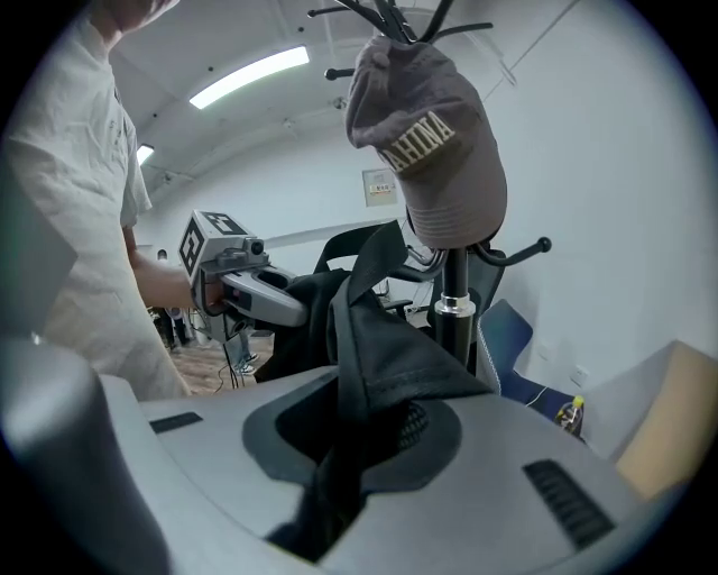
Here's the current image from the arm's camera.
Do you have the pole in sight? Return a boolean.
true
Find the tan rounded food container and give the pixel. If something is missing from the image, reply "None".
None
